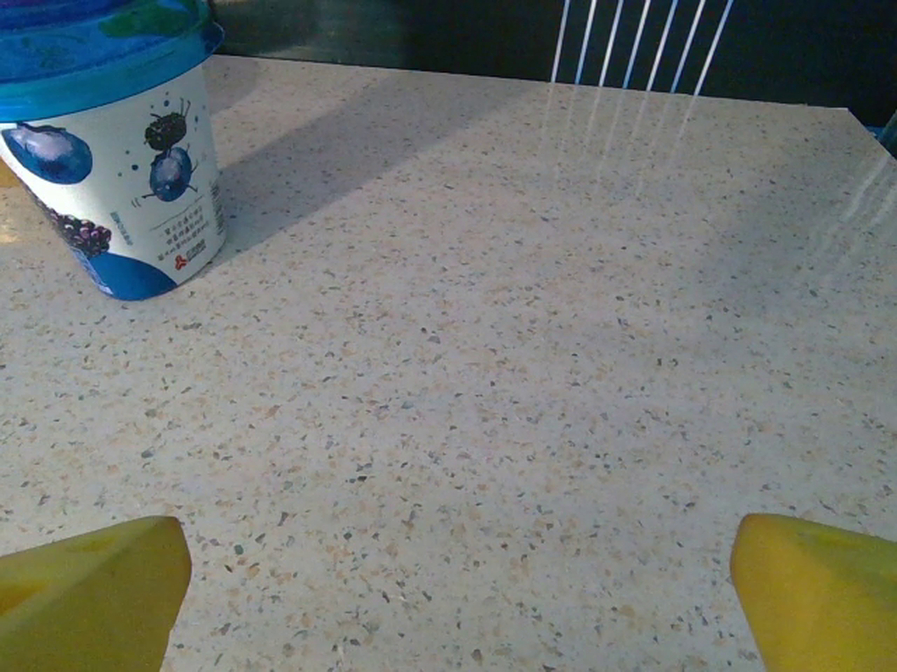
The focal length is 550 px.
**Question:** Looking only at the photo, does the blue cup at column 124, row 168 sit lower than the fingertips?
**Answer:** no

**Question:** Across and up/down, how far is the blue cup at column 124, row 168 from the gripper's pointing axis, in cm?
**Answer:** 11.7 cm left, 4.2 cm up

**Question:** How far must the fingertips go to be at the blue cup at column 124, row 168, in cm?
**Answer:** approx. 17.9 cm

